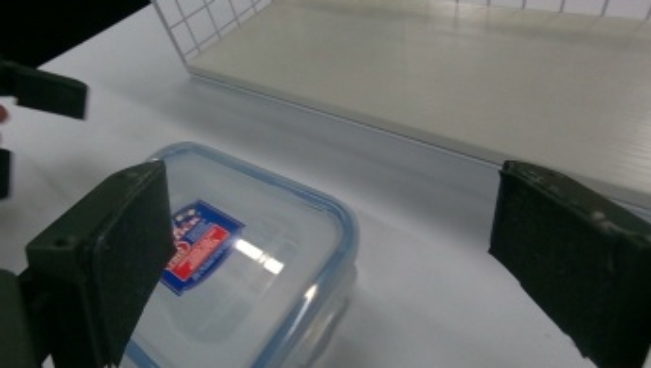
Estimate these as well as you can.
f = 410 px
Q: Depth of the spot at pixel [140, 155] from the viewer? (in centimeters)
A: 29.8 centimeters
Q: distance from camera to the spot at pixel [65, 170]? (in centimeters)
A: 30.4 centimeters
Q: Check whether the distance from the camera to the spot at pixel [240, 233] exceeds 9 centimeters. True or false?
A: True
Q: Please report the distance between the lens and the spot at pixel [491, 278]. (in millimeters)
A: 184 millimeters
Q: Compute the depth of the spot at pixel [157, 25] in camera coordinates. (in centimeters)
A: 45.9 centimeters
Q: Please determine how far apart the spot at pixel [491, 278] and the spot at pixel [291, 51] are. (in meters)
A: 0.233 meters
